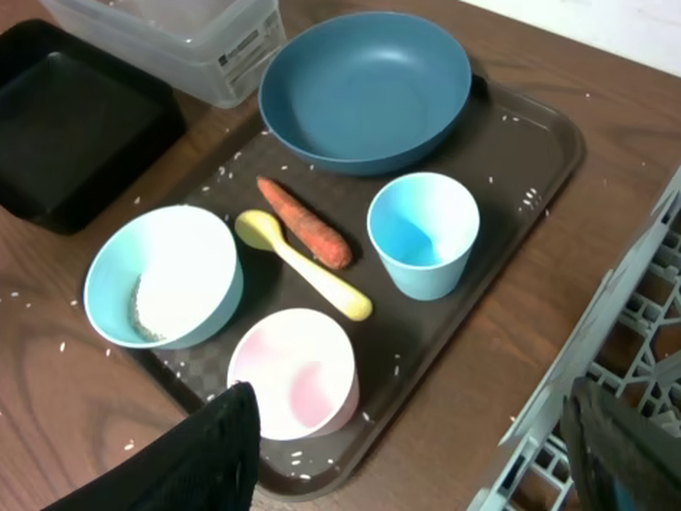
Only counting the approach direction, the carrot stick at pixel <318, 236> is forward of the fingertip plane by 0.284 metres.
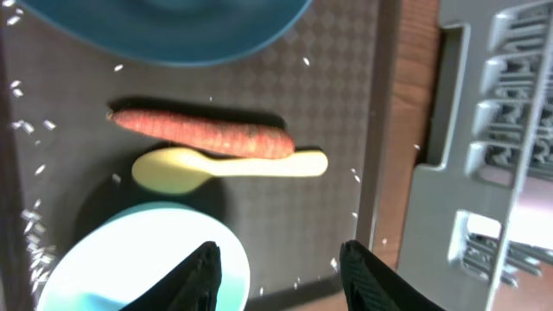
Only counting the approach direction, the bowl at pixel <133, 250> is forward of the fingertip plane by 0.080 metres.
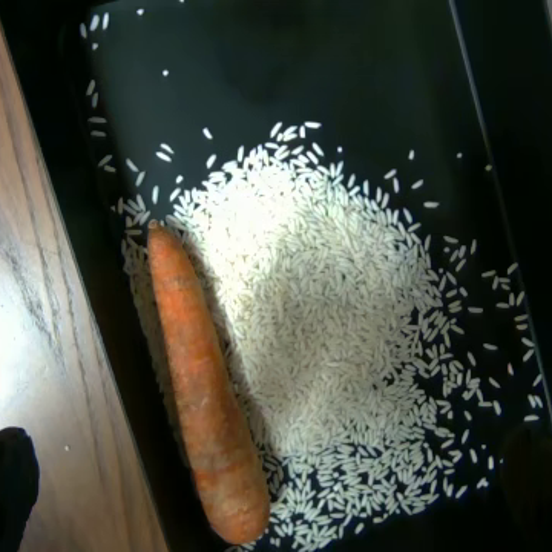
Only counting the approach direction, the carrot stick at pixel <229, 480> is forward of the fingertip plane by 0.063 metres.
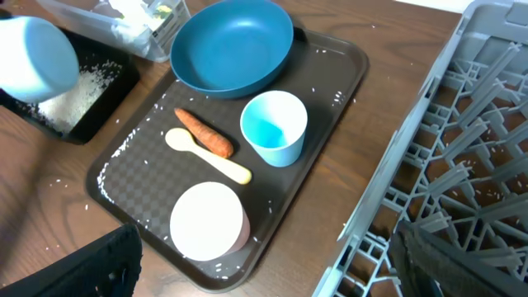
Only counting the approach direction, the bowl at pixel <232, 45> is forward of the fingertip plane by 0.432 metres.
